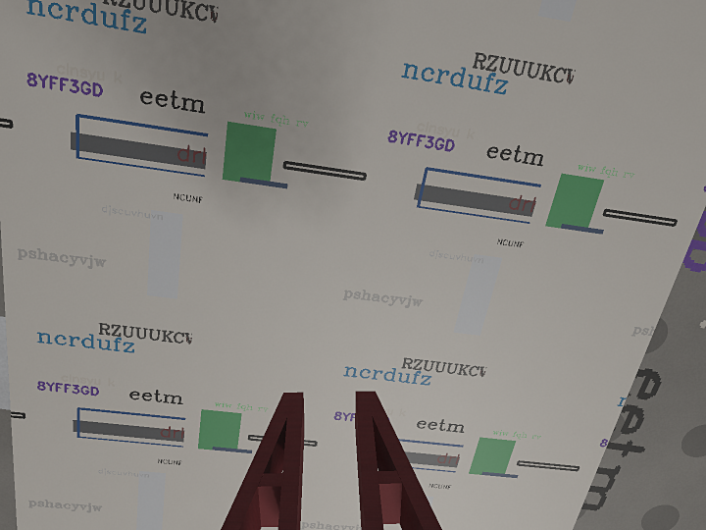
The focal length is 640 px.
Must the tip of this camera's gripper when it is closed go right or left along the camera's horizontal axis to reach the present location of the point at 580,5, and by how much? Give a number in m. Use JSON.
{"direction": "right", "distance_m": 0.067}

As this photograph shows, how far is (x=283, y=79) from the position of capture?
0.17m

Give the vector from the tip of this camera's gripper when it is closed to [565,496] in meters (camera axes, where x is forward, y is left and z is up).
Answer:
(0.086, -0.087, -0.052)

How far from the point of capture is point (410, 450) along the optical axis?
231 mm

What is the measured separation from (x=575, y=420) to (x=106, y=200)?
0.17 meters

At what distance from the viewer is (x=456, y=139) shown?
0.607 ft

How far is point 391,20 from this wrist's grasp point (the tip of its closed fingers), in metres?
0.10

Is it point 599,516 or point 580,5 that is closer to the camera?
point 580,5

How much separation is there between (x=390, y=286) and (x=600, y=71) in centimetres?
8.7

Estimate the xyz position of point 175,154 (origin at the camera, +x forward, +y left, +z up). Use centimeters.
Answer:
(18.2, 5.1, 3.1)

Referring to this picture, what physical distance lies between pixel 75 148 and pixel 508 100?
0.404 ft

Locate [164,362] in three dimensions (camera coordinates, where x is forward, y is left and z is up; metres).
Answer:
(0.210, 0.062, -0.032)

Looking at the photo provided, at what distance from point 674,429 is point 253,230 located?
169 millimetres

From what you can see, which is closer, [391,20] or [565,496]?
[391,20]

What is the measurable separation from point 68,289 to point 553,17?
16.2cm

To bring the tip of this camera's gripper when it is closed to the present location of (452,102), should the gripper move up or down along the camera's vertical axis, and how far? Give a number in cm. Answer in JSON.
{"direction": "up", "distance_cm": 8.2}

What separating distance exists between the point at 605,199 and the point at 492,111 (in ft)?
0.15

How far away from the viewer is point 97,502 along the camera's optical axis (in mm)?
232

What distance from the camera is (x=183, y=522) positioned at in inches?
9.40

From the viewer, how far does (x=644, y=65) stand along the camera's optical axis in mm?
180

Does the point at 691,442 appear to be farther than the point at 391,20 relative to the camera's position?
Yes

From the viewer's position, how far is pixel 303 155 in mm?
184

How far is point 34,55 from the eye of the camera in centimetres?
16.9

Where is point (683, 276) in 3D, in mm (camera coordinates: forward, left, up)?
(208, -108, -4)

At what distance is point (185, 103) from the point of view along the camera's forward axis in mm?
176
